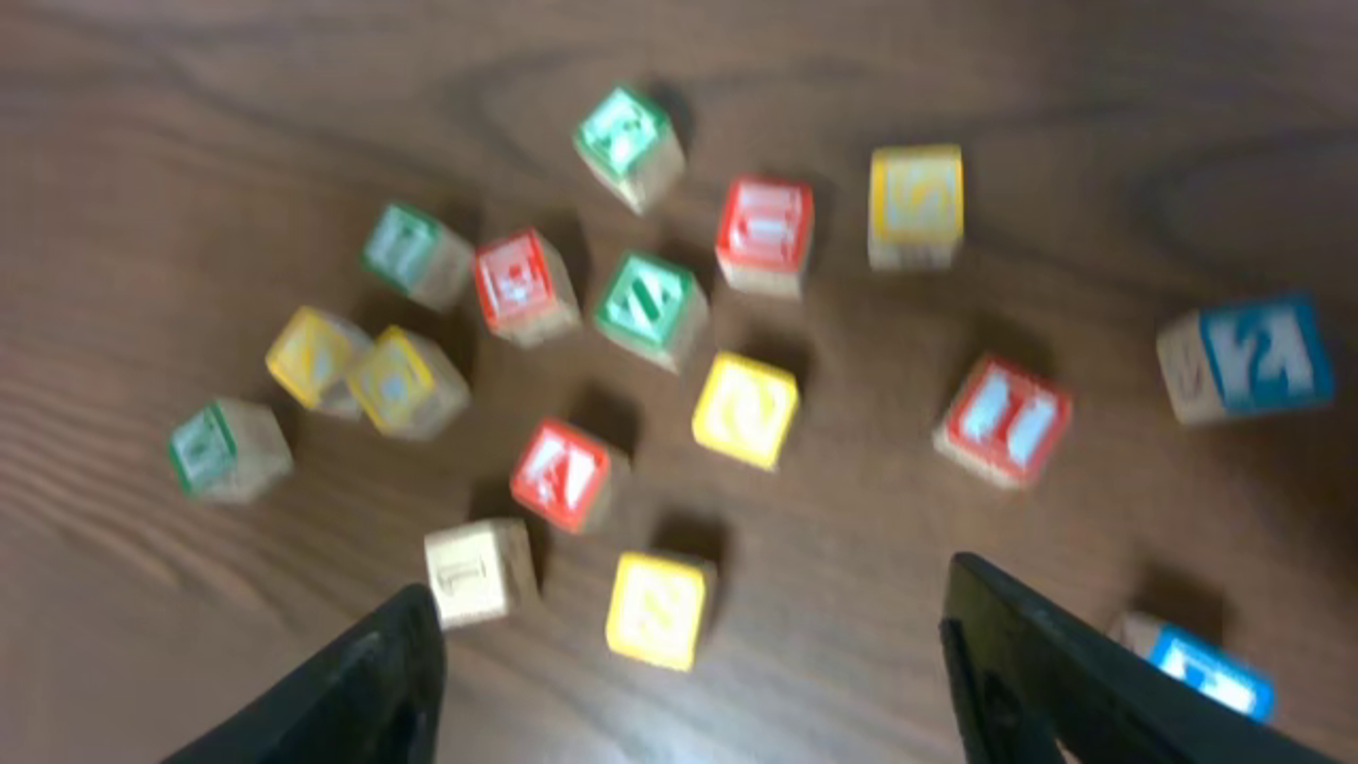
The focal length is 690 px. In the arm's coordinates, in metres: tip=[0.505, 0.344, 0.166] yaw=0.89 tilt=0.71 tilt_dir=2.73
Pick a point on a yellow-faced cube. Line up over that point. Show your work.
Yellow-faced cube: pixel (747, 404)
Spot straight below the gripper: (773, 583)
Gap right in the image ≈ -0.004 m
Gap up in the image ≈ 0.060 m
Image right, in the arm's axes = (cos(yaw), sin(yaw)) = (cos(0.89), sin(0.89)) = (0.629, 0.777)
Image up, in the arm's axes = (-sin(yaw), cos(yaw)) = (-0.777, 0.629)
Move = gap right * image right + gap up * image up = -0.004 * (0.629, 0.777) + 0.060 * (-0.777, 0.629) = (-0.049, 0.035) m
Goal = tip + move = (0.505, 0.344) + (-0.049, 0.035) = (0.456, 0.379) m
Length of the move = sqrt((-0.049)^2 + 0.035^2) = 0.060 m
Lined up before the move (within 0.02 m)? 0.060 >= 0.02, so no
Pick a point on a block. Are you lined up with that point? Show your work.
Block: pixel (1242, 351)
Spot straight below the gripper: (773, 583)
Gap right in the image ≈ 0.145 m
Gap up in the image ≈ 0.070 m
Image right, in the arm's axes = (cos(yaw), sin(yaw)) = (cos(0.89), sin(0.89)) = (0.629, 0.777)
Image up, in the arm's axes = (-sin(yaw), cos(yaw)) = (-0.777, 0.629)
Move = gap right * image right + gap up * image up = 0.145 * (0.629, 0.777) + 0.070 * (-0.777, 0.629) = (0.037, 0.157) m
Goal = tip + move = (0.505, 0.344) + (0.037, 0.157) = (0.542, 0.501) m
Length of the move = sqrt(0.037^2 + 0.157^2) = 0.161 m
Lined up (within 0.02 m)? 0.161 >= 0.02, so no
